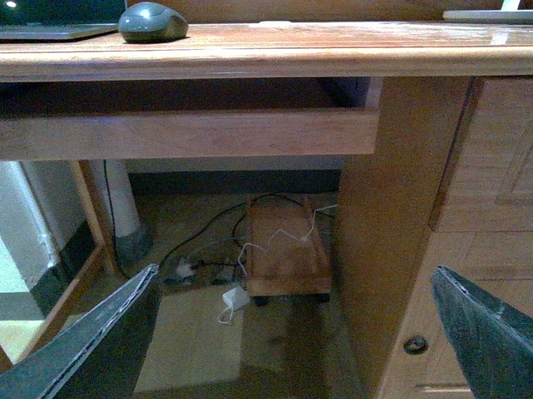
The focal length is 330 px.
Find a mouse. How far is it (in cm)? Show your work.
Pixel: (151, 22)
Opposite edges: (118, 22), (186, 22)
Size in the image = 186 − 118 = 68 px
Real size ≈ 7.8 cm
Distance = focal length × real size / size in the image = 330 × 7.8 / 68 = 37.9 cm
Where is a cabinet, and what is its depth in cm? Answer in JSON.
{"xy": [433, 233], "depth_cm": 43.6}
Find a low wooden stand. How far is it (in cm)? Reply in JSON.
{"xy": [287, 253], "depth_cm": 107.3}
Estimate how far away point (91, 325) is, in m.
0.073
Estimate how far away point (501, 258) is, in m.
0.453
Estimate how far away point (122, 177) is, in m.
1.056
